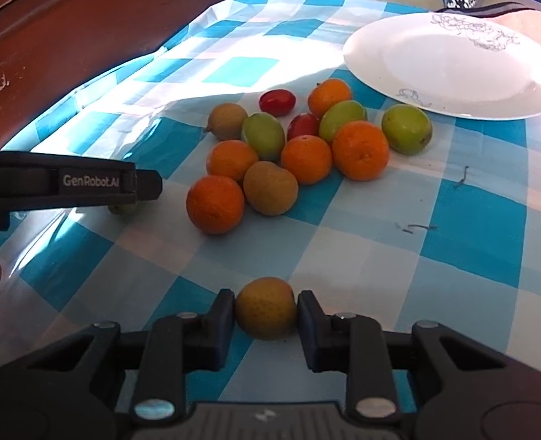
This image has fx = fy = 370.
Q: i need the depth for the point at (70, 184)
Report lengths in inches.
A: I'd estimate 4.8 inches.
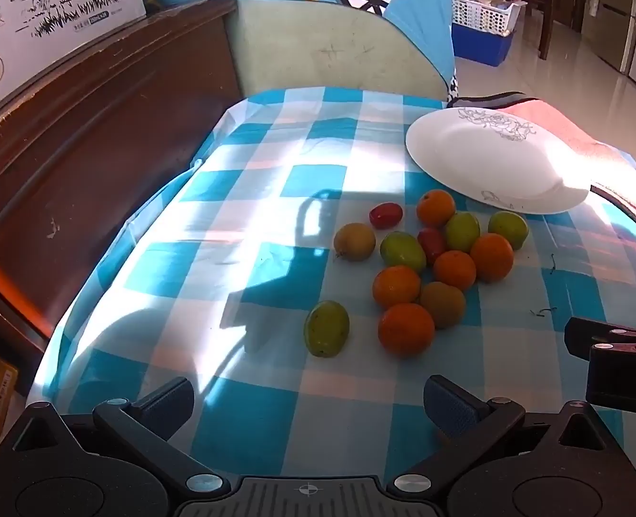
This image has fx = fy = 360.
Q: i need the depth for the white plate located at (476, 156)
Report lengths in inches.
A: I'd estimate 13.4 inches.
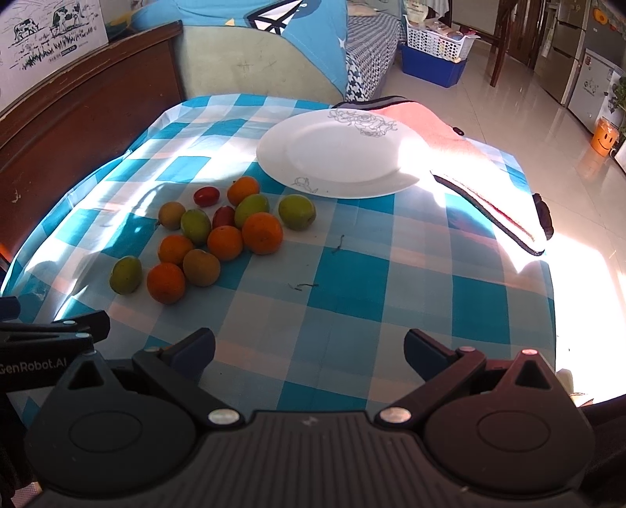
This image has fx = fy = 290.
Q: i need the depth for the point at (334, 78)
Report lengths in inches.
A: I'd estimate 16.1 inches.
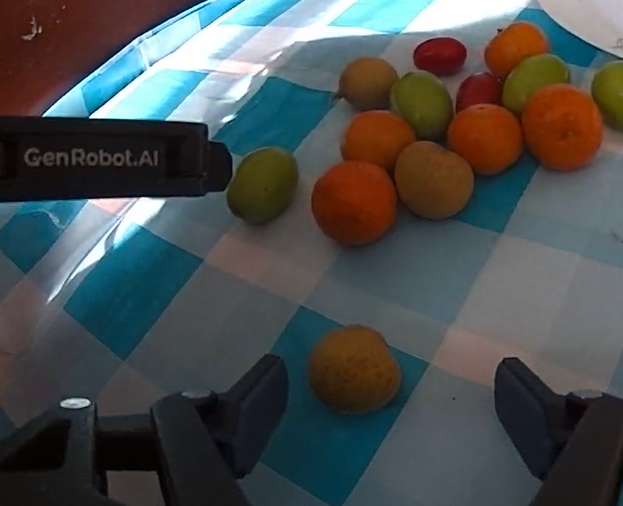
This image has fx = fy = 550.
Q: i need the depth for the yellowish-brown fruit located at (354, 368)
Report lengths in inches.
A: I'd estimate 6.3 inches.
